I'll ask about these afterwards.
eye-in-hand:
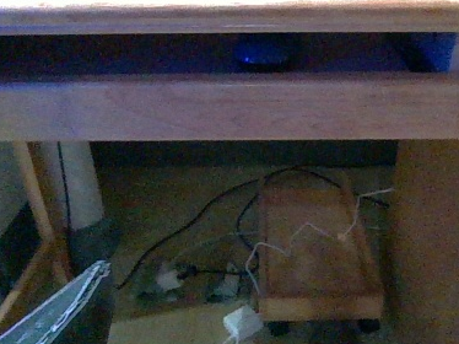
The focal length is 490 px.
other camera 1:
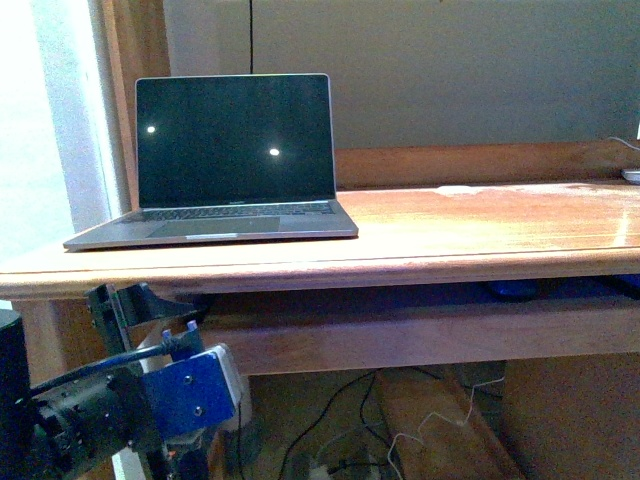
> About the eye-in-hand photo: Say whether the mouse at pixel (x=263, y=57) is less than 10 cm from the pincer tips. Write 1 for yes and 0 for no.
0
